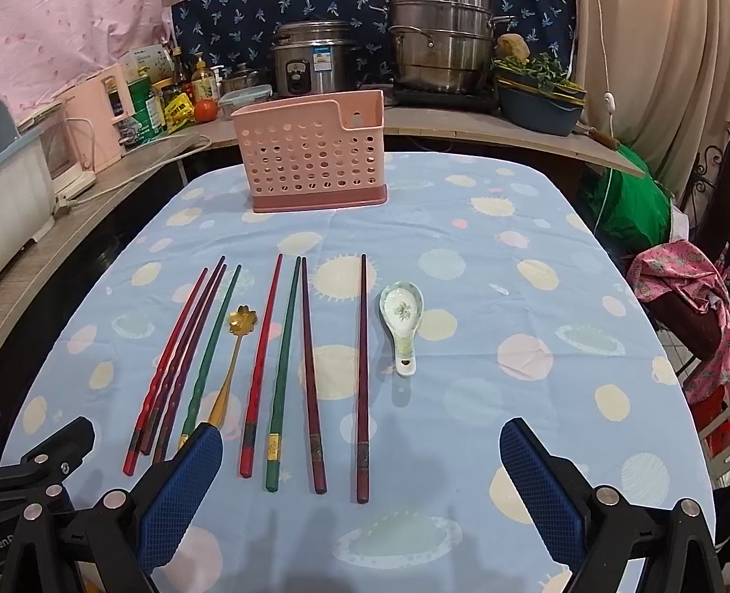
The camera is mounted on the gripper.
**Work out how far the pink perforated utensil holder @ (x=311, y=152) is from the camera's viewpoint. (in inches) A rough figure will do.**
15 in

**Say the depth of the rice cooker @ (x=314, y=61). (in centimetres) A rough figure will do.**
78 cm

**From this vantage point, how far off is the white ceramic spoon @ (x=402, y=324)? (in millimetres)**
282 mm

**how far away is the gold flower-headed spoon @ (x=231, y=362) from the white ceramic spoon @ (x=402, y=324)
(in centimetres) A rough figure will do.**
15 cm

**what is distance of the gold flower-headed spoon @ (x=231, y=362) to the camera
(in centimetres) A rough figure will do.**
27 cm

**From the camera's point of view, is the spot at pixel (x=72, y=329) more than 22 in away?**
Nope

